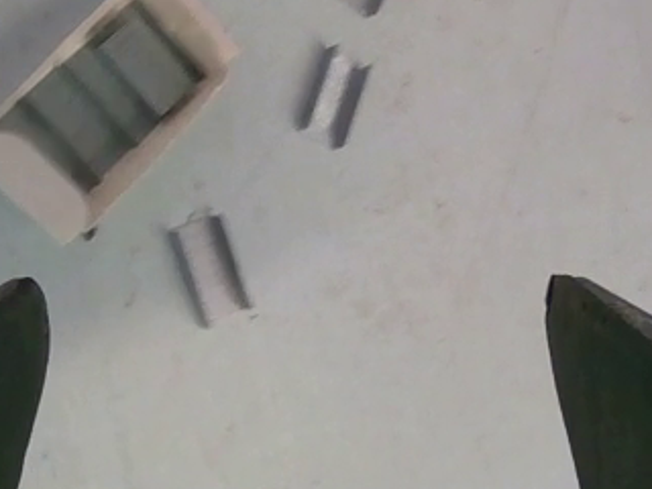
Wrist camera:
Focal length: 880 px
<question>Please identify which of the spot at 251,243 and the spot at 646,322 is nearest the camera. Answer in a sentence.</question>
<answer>Between the spot at 251,243 and the spot at 646,322, the one that comes first in depth is the spot at 646,322.</answer>
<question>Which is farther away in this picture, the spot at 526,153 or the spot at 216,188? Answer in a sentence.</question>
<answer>As for the spot at 526,153 and the spot at 216,188, the farther away is the spot at 526,153.</answer>
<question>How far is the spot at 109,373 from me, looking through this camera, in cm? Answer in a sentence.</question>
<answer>Along the camera's viewing axis, the spot at 109,373 is 21.1 cm out.</answer>
